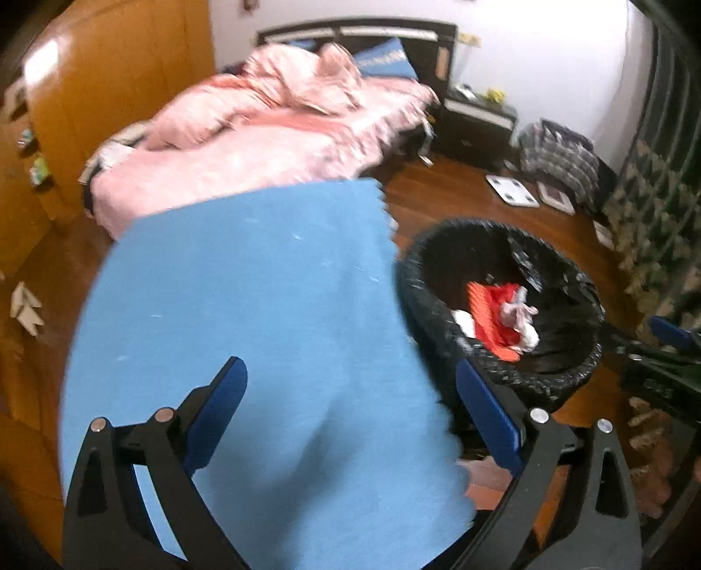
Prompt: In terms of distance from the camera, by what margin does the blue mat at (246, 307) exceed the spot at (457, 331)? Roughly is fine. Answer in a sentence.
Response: The blue mat at (246, 307) is farther from the camera than the spot at (457, 331) by 7 cm.

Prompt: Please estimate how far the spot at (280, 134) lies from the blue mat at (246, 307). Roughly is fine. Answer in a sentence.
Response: distance from the spot at (280, 134) to the blue mat at (246, 307) is roughly 78 cm

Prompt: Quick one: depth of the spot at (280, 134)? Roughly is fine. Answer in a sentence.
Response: The depth of the spot at (280, 134) is 84 cm.

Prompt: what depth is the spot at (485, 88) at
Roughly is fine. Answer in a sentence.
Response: The spot at (485, 88) lies at roughly 140 cm from the camera.

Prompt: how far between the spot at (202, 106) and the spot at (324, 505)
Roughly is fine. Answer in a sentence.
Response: The vector from the spot at (202, 106) to the spot at (324, 505) has a length of 121 cm.

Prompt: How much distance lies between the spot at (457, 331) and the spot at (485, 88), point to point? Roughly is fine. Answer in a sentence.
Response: From the spot at (457, 331) to the spot at (485, 88) it is 210 cm.

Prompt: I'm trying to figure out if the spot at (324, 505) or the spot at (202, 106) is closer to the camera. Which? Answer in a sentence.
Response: From the camera's viewpoint, the closer of the spot at (324, 505) and the spot at (202, 106) is the spot at (324, 505).

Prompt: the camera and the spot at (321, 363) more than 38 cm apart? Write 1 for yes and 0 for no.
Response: 0

